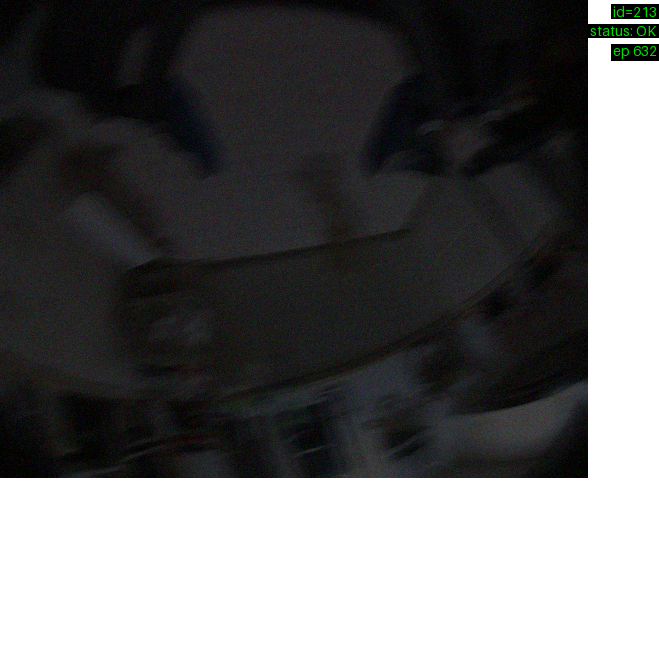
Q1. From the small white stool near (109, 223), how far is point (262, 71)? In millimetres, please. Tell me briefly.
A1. I'd say 649 millimetres.

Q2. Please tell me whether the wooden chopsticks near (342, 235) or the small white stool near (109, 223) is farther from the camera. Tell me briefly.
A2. The small white stool sits farther back.

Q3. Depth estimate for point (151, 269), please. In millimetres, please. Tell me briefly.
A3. It's roughly 985 millimetres from the lens.

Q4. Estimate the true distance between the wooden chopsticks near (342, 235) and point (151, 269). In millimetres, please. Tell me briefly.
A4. About 1017 millimetres.

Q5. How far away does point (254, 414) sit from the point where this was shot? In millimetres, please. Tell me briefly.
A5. Looks like 1212 millimetres.

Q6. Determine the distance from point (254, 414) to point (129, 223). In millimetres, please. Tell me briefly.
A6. Around 1492 millimetres, point to point.

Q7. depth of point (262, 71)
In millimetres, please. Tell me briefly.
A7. Around 253 millimetres.

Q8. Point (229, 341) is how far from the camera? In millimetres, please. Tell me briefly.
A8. Maybe 995 millimetres.

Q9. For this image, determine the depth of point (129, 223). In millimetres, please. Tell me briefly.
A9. I'd say 602 millimetres.

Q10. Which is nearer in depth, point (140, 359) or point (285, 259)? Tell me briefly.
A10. Point (140, 359) is closest.

